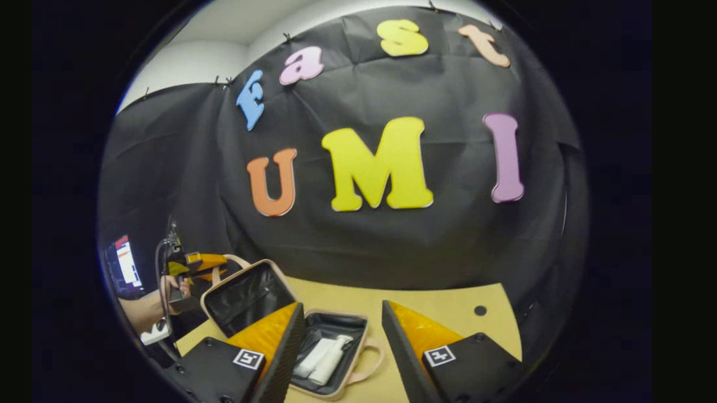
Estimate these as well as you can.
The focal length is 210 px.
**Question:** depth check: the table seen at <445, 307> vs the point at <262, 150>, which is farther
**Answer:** point at <262, 150>

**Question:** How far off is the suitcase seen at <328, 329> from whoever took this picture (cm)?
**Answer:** 51.6

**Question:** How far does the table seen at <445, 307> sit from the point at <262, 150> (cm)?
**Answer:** 109.4

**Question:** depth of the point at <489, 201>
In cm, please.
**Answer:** 52.9

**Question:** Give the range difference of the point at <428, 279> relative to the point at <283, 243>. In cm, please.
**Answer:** -21.5

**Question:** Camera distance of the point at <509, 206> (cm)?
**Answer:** 51.5

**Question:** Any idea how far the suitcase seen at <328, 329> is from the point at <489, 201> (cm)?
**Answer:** 67.0

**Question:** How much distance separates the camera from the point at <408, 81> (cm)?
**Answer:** 58.8

